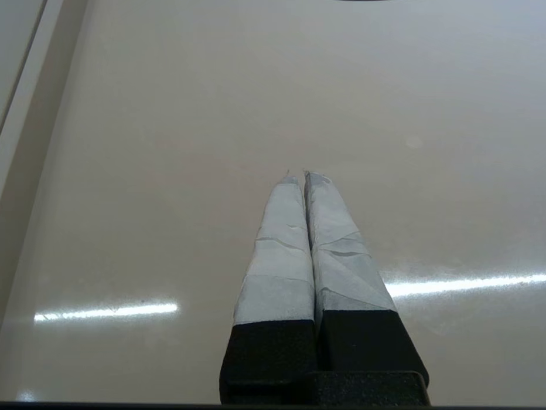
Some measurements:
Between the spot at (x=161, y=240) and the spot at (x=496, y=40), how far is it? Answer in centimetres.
29.4

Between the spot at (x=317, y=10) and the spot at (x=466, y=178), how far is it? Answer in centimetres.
19.5

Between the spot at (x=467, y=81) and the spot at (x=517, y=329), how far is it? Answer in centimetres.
17.6

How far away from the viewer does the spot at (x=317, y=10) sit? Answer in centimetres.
33.5

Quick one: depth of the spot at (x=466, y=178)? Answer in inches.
9.8

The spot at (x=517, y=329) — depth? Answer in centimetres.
20.9

